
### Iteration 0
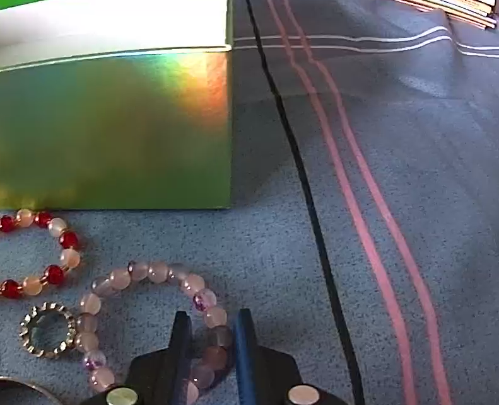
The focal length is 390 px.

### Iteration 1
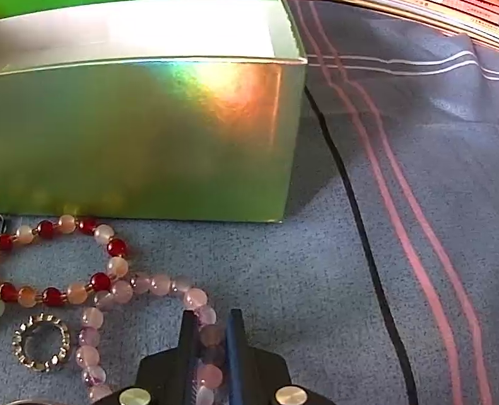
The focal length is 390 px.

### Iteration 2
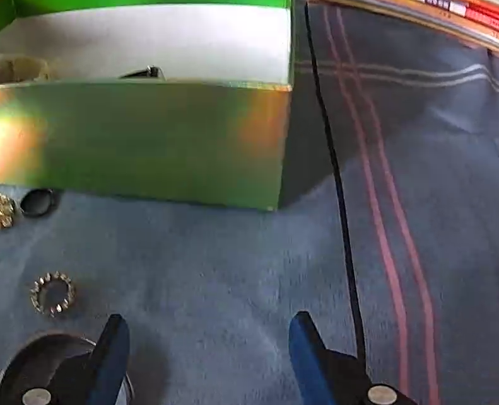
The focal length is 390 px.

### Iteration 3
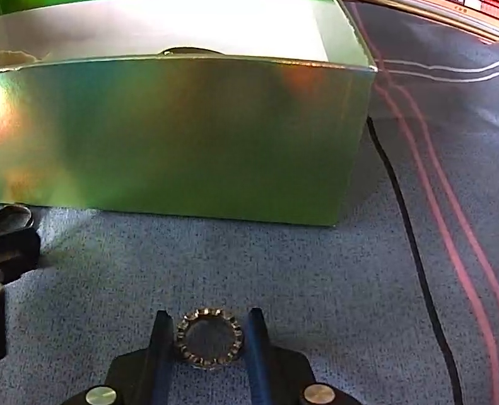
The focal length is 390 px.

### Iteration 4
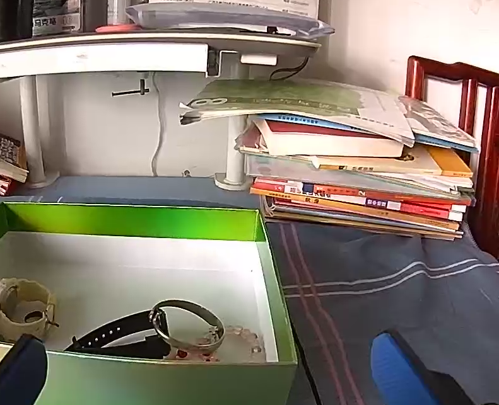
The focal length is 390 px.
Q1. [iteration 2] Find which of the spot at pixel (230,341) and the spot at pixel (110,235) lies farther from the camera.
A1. The spot at pixel (110,235)

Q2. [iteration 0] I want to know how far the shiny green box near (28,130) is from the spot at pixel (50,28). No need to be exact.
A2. 214 mm

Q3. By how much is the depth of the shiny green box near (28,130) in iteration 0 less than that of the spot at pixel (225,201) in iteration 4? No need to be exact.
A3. 471 mm

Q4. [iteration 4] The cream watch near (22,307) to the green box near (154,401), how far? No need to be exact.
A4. 182 mm

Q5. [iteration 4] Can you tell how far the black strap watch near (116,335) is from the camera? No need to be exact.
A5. 283 mm

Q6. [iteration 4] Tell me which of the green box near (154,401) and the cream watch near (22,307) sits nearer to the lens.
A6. The green box

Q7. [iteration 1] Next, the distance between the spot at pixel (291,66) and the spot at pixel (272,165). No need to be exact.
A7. 40 mm

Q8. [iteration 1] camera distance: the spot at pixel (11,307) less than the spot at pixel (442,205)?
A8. Yep

